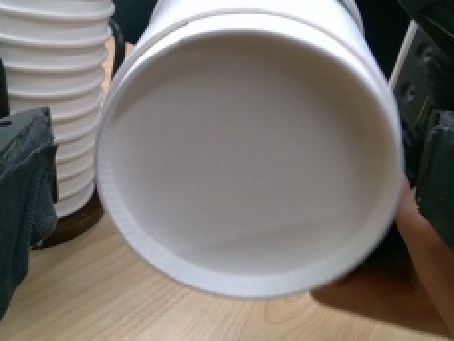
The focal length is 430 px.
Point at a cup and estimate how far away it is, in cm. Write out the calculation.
Location: (248, 147)
Edge pixels: (108, 93), (401, 177)
Size in pixels = sqrt((401 - 108)^2 + (177 - 93)^2) = 305 px
Actual size ≈ 5.6 cm
Distance = focal length * actual size / size in pixels = 430 * 5.6 / 305 = 7.9 cm
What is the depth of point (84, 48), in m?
0.233
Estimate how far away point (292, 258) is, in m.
0.086
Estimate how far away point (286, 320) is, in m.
0.245
